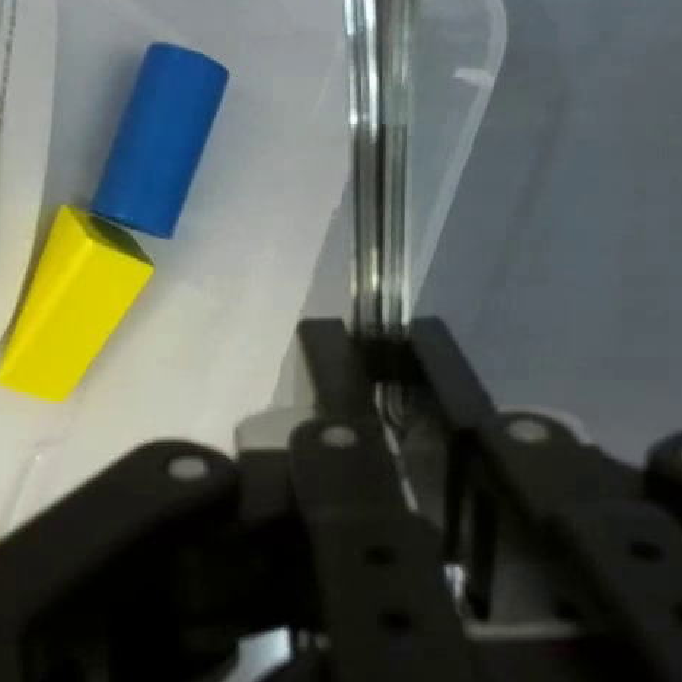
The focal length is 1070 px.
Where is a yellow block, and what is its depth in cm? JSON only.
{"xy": [92, 276], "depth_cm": 36.7}
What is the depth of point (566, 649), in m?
0.094
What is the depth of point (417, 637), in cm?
8.6
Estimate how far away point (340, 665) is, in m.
0.082
